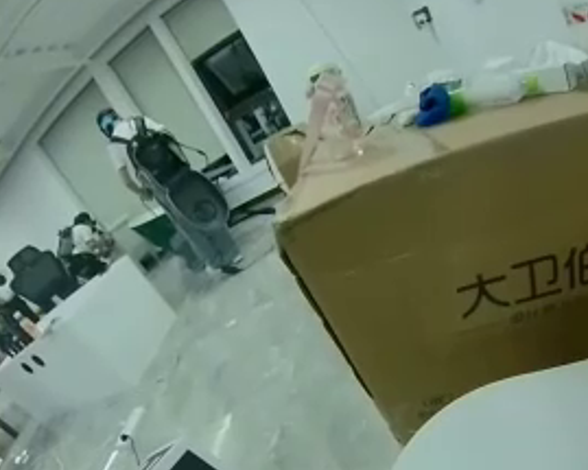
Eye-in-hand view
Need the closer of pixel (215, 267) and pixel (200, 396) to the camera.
pixel (200, 396)

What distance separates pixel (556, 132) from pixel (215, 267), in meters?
2.45 m

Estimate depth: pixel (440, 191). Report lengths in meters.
0.42 m

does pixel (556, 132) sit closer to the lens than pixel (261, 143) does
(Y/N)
Y

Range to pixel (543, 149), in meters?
0.36 m

